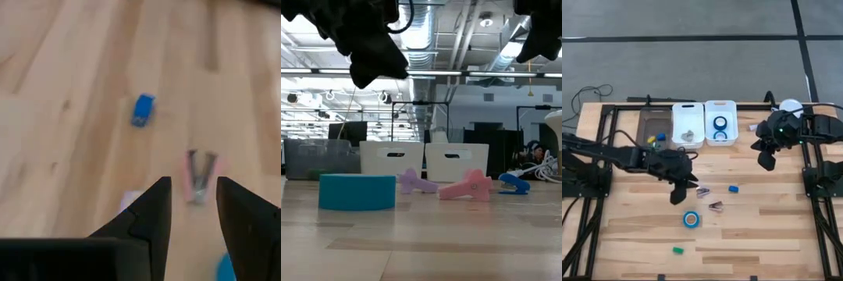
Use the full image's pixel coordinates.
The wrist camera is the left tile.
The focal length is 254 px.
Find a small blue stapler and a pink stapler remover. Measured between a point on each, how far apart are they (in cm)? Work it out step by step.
Small blue stapler: at (142, 109), depth: about 28.3 cm
Pink stapler remover: at (200, 188), depth: about 26.5 cm
Gap across the image: about 10.5 cm
Depth gap = 28.3 - 26.5 = 1.8 cm
Distance = sqrt(gap across the image^2 + depth gap^2) = sqrt(10.5^2 + 1.8^2) = 10.7 cm
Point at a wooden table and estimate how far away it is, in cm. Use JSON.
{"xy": [62, 117], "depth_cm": 27.7}
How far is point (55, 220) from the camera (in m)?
0.23
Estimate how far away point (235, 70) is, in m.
0.39
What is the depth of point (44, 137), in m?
0.26
